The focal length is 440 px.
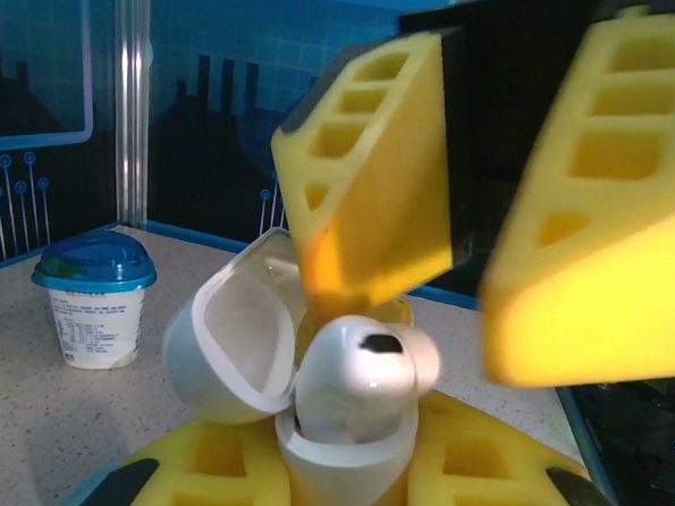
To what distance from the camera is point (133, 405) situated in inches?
15.10

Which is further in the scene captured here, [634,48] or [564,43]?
[564,43]

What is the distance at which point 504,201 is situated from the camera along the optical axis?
0.12 meters

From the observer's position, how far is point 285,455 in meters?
0.06

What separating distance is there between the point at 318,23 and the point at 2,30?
1.349ft

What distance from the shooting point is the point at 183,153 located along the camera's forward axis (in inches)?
31.11

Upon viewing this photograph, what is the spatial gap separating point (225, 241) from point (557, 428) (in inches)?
23.81

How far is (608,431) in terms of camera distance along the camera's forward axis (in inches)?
16.61

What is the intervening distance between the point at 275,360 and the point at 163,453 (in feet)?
0.07

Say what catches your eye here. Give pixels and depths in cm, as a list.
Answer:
- cup (93,295): 37.9 cm
- white charging case (336,482): 5.8 cm

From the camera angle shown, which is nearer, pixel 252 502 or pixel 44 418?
pixel 252 502

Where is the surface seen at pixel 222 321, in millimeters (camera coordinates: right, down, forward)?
(-17, 10, 65)

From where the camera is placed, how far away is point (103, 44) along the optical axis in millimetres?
698

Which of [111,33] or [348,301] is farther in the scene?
[111,33]

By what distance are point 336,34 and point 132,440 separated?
0.60 meters

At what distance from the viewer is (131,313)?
1.328 ft

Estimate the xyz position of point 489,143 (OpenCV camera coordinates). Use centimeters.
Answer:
(4.2, -3.0, 12.0)

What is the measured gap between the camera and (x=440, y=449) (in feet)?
0.21
